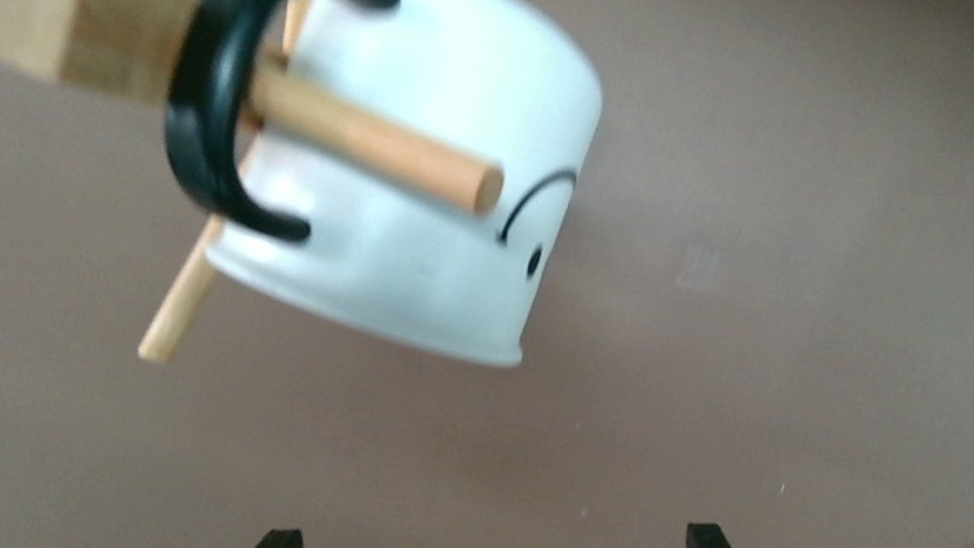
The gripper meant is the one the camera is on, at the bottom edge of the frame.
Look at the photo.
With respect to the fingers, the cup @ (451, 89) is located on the left.
